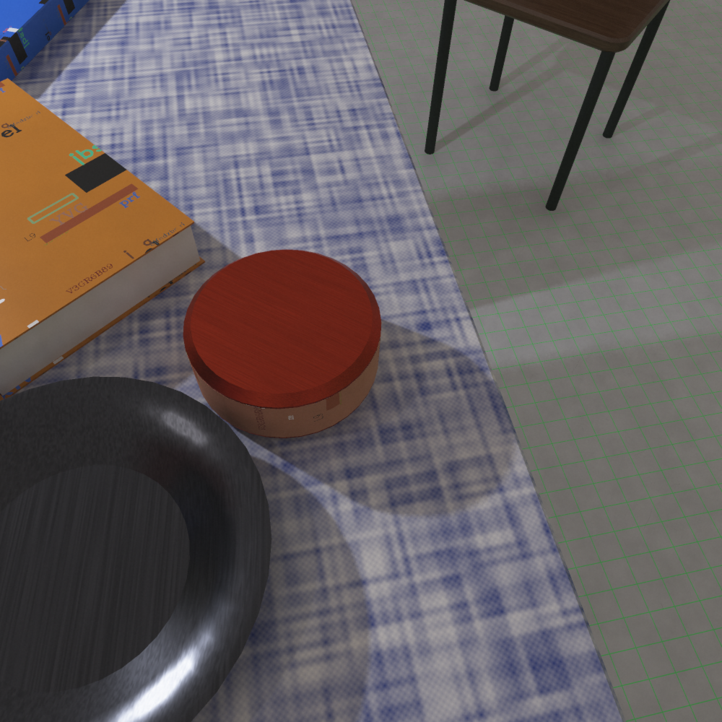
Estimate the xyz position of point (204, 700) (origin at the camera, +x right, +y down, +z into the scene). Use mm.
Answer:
(-49, 108, 195)

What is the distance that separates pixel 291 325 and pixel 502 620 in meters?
0.14

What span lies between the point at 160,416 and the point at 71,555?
0.202 feet

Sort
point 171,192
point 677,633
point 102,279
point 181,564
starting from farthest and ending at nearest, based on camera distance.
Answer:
point 677,633, point 171,192, point 102,279, point 181,564

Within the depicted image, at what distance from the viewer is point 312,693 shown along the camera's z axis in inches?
8.48

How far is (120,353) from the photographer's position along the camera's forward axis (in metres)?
0.29

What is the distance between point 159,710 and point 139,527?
0.225 ft

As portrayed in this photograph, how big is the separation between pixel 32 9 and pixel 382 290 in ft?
1.07

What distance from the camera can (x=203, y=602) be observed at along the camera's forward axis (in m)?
0.22

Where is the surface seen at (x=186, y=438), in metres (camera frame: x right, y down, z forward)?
(-0.071, 0.032, 0.252)

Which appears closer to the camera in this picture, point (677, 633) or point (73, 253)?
point (73, 253)

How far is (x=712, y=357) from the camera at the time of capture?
54.33 inches

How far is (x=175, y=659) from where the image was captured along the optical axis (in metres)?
0.21

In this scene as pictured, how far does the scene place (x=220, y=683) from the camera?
0.649 feet

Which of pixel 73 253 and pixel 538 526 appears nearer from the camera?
pixel 538 526

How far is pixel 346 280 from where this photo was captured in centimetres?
27.4

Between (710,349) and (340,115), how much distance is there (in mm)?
1286

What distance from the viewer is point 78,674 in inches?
8.40

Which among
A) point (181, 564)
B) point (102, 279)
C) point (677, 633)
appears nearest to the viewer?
point (181, 564)

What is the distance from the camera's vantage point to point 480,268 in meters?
1.51

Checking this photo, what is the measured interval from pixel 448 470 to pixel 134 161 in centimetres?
26.1

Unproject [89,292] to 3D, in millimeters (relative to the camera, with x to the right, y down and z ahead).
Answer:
(-123, -31, 280)

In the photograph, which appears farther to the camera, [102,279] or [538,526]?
[102,279]
